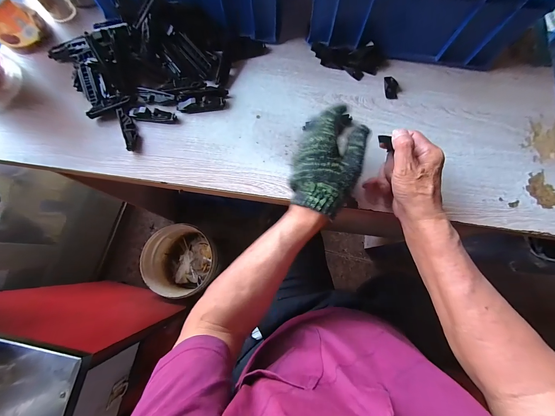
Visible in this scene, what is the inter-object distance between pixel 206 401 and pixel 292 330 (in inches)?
7.30

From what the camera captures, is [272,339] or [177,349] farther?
[272,339]

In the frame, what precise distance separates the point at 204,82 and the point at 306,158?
24.4cm

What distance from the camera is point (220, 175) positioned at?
38.2cm

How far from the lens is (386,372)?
257mm

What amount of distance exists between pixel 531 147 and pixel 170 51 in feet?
2.047

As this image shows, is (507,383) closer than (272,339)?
Yes

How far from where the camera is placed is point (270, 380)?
24.6cm

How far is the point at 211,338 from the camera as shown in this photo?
27.9 cm

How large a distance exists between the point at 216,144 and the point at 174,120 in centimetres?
8.5

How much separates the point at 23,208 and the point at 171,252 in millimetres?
569

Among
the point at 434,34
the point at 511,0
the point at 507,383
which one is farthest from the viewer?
the point at 434,34

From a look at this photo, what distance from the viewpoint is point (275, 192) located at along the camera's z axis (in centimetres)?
37.9

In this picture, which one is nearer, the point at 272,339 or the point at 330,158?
the point at 330,158

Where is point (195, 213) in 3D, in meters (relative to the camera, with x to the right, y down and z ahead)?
(-0.414, 0.028, 1.188)

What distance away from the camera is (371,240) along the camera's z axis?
1.046 m

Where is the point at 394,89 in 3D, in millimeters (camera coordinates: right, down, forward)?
(205, -208, 412)

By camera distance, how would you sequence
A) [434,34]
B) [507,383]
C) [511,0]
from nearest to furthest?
[507,383] → [511,0] → [434,34]

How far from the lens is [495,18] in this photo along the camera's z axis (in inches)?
13.64

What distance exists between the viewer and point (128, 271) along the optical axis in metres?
1.052

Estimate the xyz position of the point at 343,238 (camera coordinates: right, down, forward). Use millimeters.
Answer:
(308, 143, 1104)

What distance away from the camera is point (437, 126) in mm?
399

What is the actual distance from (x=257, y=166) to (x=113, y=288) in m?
0.979
